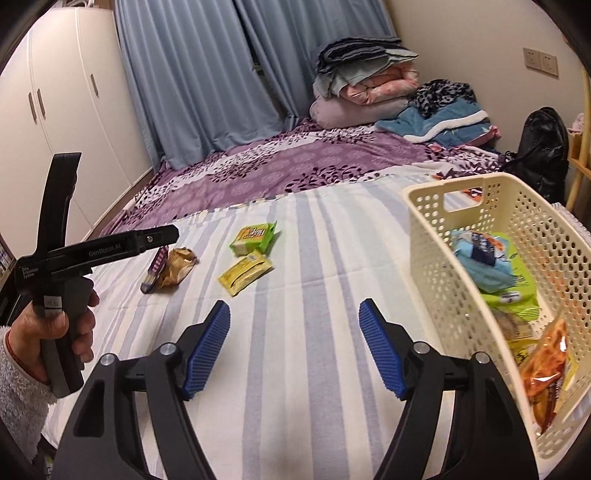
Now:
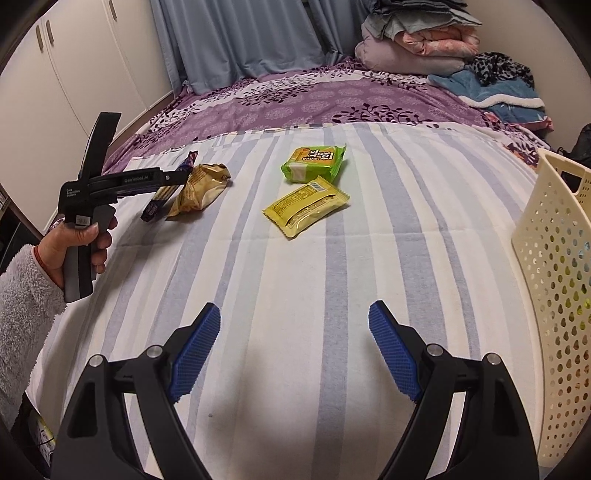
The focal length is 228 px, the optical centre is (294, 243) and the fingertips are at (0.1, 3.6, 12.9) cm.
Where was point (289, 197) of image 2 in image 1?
[233, 267]
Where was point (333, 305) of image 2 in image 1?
[256, 335]
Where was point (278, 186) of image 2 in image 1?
[230, 259]
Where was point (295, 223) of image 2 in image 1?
[236, 285]
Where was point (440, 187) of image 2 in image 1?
[348, 239]
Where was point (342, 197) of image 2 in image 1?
[268, 263]
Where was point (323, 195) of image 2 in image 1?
[254, 263]
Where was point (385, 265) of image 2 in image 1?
[292, 305]
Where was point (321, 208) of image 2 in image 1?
[252, 273]
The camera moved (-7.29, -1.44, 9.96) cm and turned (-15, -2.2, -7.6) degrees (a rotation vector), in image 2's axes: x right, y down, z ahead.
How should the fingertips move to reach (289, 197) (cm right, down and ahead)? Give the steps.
Same point in image 1: (233, 267)
Lens distortion: small
With the camera's turn undone = (233, 267) rotated by (15, 2.2, 7.6) degrees = (243, 199)
Parallax in x = 243 - 289 = -46 px
Pixels from centre = 243 - 294 = -51 px
Depth = (focal length · move right - pixels from centre · move ahead) / parallax = (228 · (-7.29) - (-51) · 9.96) / (-46) = (-1662.12 - (-507.96)) / (-46) = -1154.16 / (-46) = 25.1 cm
Right of the camera = (x - centre x) · depth / focal length = (289 - 294) · 25.1 / 228 = -0.6 cm
Down from the camera = (y - centre y) · depth / focal length = (197 - 243) · 25.1 / 228 = -5.1 cm
Offset = (right, down, depth) - fingertips = (-0.6, -5.1, 25.1) - (0.1, 3.6, 12.9) = (-0.7, -8.7, 12.2) cm
Between the fingers? no
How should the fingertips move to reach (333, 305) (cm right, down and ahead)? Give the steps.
Same point in image 1: (256, 335)
Lens distortion: too large to triangulate
Estimated depth ≈ 16.6 cm
Right of the camera ≈ 2.9 cm
Down from the camera ≈ 4.7 cm
Offset = (right, down, depth) - fingertips = (2.9, 4.7, 16.6) - (0.1, 3.6, 12.9) = (2.8, 1.1, 3.7) cm
Between the fingers? no
